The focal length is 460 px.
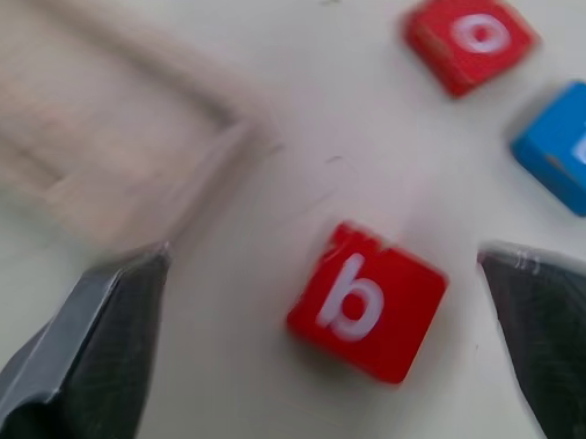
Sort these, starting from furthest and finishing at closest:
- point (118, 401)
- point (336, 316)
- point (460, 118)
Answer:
point (460, 118) > point (336, 316) > point (118, 401)

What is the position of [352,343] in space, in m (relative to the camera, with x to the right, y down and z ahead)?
(0.014, 0.029, 0.109)

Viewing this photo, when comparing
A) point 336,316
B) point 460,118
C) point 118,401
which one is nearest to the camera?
point 118,401

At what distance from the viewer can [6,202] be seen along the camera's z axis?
0.114 m

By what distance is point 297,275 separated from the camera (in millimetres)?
123

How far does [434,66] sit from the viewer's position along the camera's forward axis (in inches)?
5.78

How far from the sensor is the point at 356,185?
5.32 inches

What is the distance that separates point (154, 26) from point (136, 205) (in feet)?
0.190

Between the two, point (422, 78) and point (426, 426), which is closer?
point (426, 426)

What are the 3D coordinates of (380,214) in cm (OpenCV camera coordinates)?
(2.5, -0.1, 13.3)

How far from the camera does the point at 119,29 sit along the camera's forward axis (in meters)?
0.133

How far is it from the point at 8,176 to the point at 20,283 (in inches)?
1.11

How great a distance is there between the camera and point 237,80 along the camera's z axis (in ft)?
0.448

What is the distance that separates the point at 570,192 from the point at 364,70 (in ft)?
0.233

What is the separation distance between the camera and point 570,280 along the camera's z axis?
76mm

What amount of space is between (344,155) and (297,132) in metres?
0.016

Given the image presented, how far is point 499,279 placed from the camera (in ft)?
0.303

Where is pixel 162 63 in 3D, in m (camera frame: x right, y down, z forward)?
(-0.038, -0.046, 0.133)

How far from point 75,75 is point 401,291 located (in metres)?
0.107

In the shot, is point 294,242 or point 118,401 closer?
point 118,401

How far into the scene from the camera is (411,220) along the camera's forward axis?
0.134 m

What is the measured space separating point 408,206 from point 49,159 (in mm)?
100

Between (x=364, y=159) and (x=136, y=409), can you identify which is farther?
(x=364, y=159)
